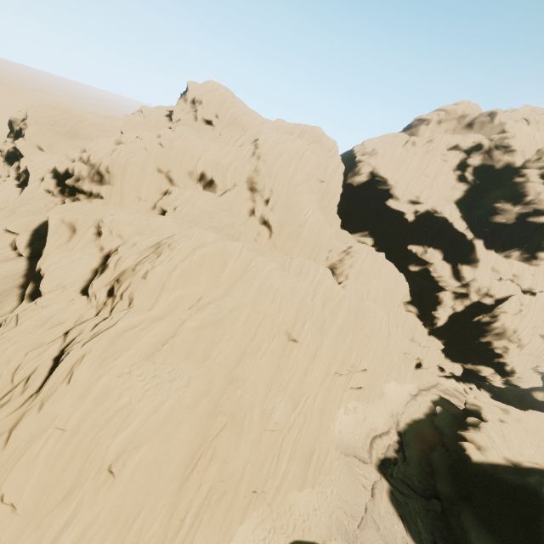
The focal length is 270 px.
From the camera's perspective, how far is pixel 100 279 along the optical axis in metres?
20.0

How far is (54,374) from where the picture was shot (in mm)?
13469

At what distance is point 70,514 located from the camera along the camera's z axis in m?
11.4

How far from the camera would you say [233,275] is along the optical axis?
23500mm

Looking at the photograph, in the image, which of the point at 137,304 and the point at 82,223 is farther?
the point at 82,223

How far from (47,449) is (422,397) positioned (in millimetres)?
42020

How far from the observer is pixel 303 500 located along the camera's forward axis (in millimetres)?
22219

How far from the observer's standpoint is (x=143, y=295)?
17172 mm

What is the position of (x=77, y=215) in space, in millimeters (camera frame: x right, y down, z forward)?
(-19559, -5692, 27391)

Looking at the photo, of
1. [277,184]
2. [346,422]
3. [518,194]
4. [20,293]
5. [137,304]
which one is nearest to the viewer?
[137,304]

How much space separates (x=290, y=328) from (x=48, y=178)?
38466mm

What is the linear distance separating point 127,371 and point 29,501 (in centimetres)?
580

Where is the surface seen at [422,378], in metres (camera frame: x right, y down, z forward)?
(23.30, 16.47, 42.00)

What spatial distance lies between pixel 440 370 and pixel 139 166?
171 feet

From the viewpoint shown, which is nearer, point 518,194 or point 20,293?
point 20,293

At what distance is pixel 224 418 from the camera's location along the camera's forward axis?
1617 cm

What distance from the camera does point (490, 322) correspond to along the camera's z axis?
38.4 meters

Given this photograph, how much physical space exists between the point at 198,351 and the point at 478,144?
54217 mm

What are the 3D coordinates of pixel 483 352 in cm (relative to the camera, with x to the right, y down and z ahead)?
(3264, 1241, 4203)

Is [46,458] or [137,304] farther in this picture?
[137,304]

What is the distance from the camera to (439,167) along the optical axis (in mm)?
46062

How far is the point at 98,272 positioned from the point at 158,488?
1648 centimetres

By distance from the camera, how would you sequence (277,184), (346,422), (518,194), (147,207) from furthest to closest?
(518,194) → (277,184) → (147,207) → (346,422)
